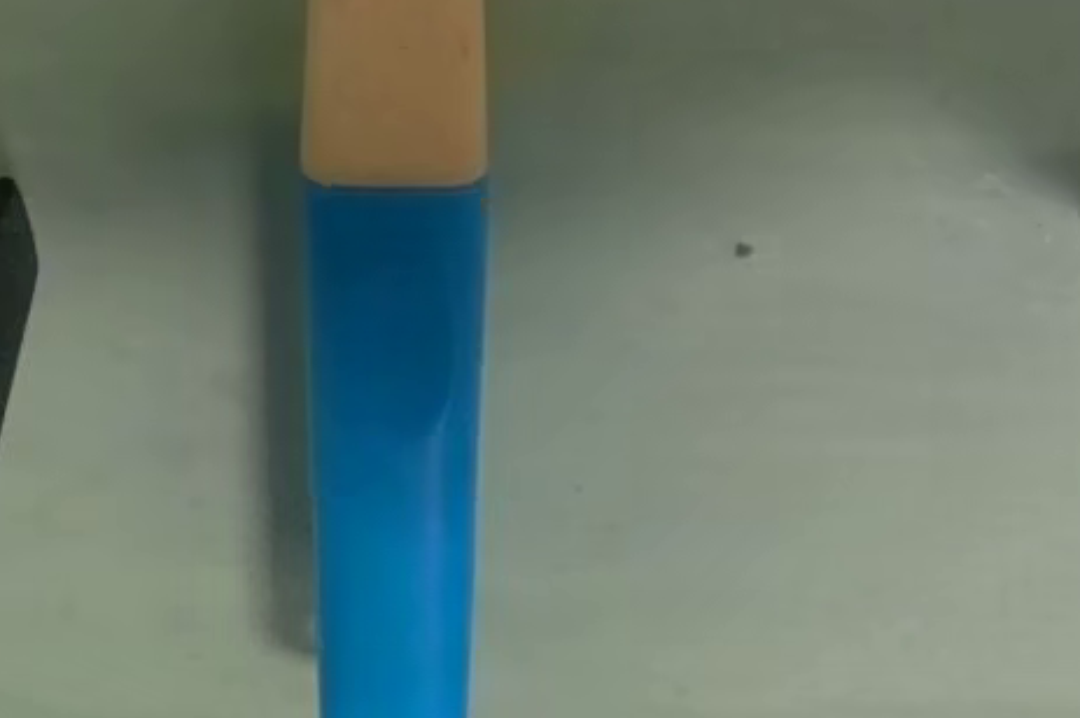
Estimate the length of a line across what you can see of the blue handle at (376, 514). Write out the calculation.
Physical span ≈ 1.4 cm
Edge pixels: (313, 514), (477, 514)
Span in the image = 477 - 313 = 164 px
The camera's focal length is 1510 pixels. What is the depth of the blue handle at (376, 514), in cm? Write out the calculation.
Distance from the camera = focal length × physical span / span in the image = 1510 × 1.4 / 164 = 12.9 cm
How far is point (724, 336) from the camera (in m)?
0.139
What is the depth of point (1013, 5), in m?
0.118
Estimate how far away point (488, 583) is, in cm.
15.8
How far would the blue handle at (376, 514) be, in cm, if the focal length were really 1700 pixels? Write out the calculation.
Distance from the camera = focal length × physical span / span in the image = 1700 × 1.4 / 164 = 14.5 cm
